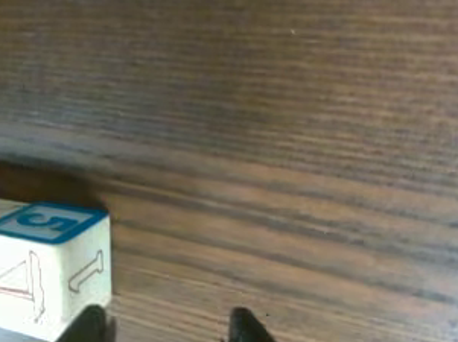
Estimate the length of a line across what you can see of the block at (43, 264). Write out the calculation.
Real size ≈ 4.3 cm
Endpoints: (43, 202), (43, 338)
Size in pixels = 338 − 202 = 136 px
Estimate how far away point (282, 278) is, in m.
0.142
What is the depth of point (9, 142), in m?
0.174
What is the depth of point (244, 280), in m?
0.147
